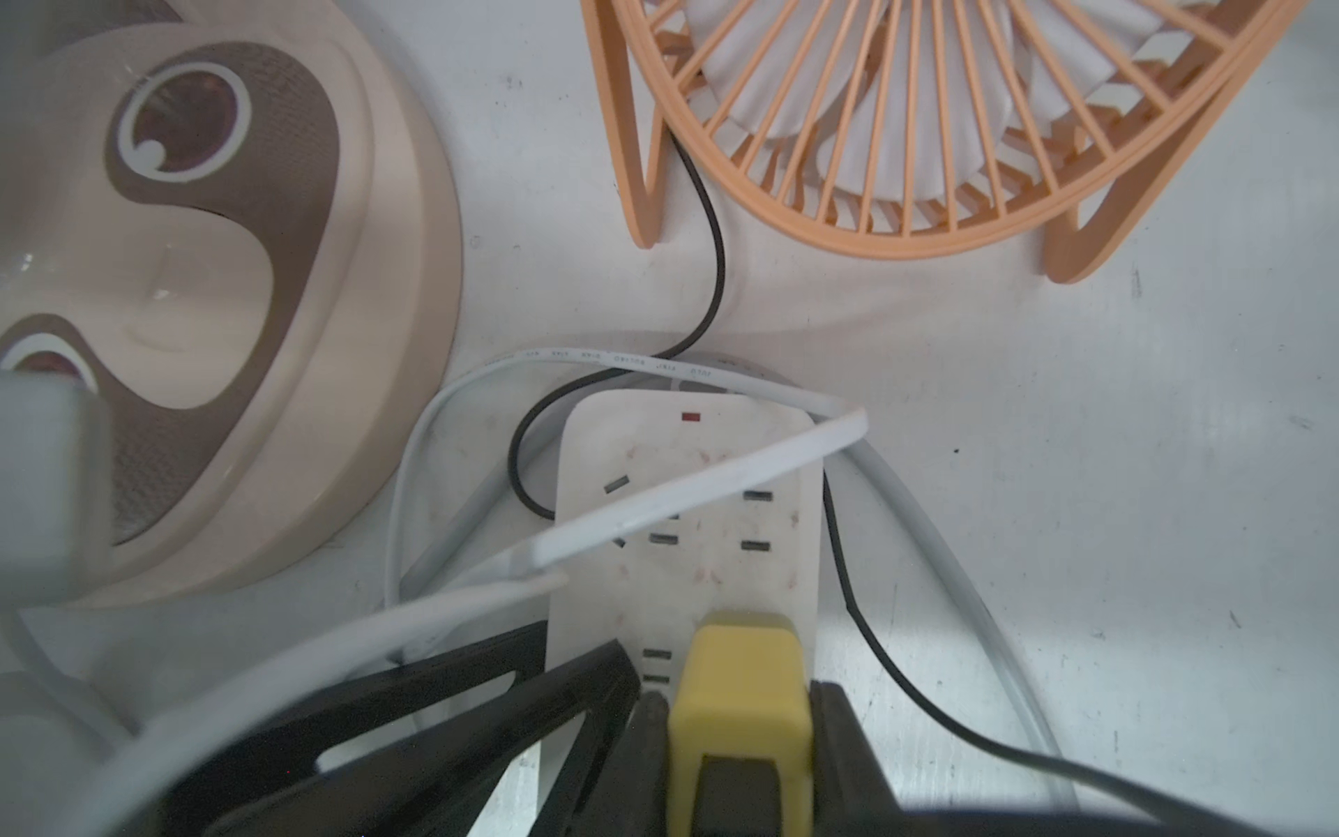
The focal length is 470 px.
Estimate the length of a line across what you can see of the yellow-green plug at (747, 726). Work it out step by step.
Real span ≈ 2.4 cm
Edges: (667, 726), (812, 726)
Apparent span = 812 - 667 = 145 px
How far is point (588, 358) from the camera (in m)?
0.165
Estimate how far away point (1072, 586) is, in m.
0.151
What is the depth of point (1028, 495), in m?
0.154
